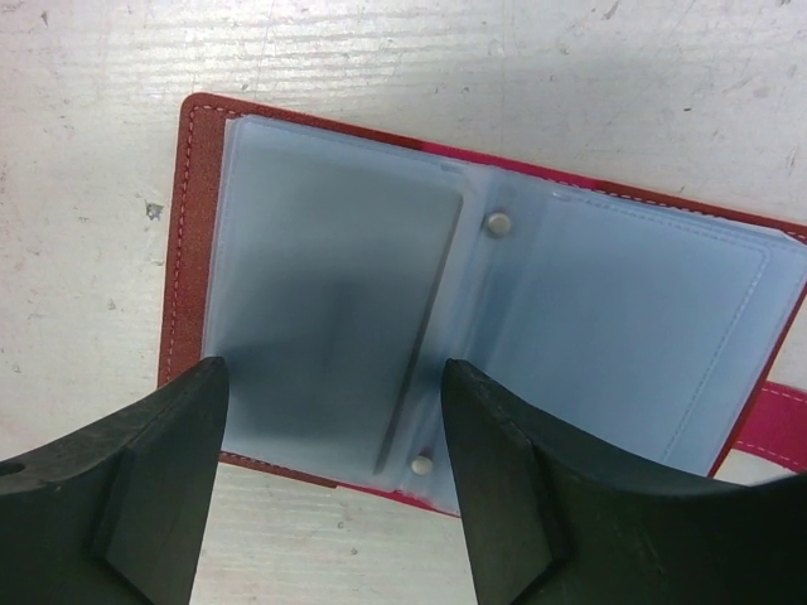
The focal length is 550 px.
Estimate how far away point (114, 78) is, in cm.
13.5
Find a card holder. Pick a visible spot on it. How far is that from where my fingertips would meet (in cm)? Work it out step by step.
Where the fingertips would meet: pixel (332, 368), depth: about 14.9 cm
Card holder: pixel (405, 259), depth: about 13.9 cm
Forward = object depth - fingertip depth = 13.9 - 14.9 = -1.0 cm
Right of the fingertips: about 1.9 cm
Down from the fingertips: about -2.9 cm
Distance = sqrt(forward^2 + right^2 + down^2) = sqrt((-1.0)^2 + 1.9^2 + (-2.9)^2) = 3.6 cm
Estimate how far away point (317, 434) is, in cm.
15.9
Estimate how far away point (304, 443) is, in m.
0.160
